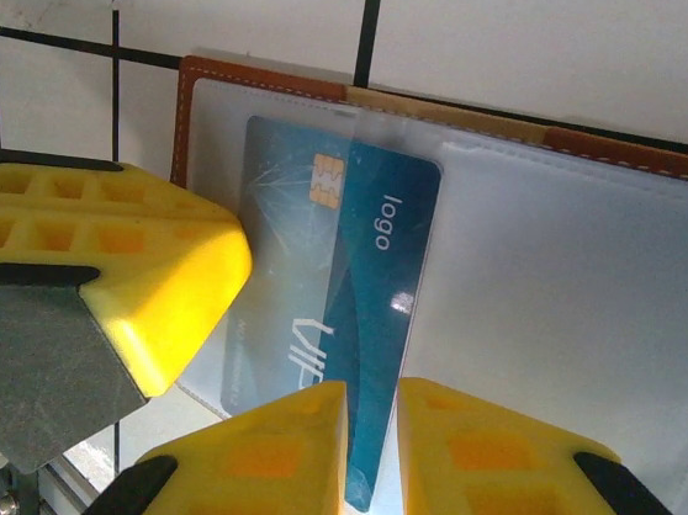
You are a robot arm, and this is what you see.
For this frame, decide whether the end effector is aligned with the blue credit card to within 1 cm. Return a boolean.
False
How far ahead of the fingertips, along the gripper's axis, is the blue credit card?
3 cm.
